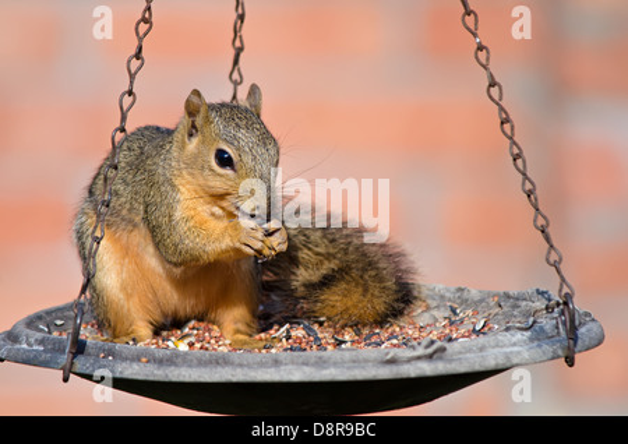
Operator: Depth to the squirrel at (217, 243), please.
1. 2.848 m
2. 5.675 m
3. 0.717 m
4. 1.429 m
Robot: 3
